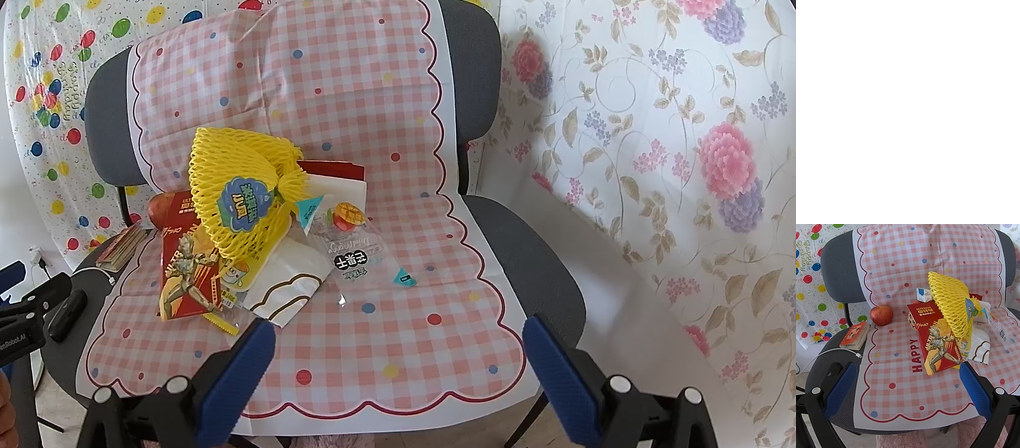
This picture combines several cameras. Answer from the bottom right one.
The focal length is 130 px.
As the crow flies, the pink checked sheet located at x=897, y=289 to the small orange book located at x=854, y=336 is 21.0 cm.
The red apple located at x=882, y=315 appears at a camera distance of 43.0 cm.
Looking through the camera, the white paper bag located at x=980, y=348 is about 29.9 cm away.
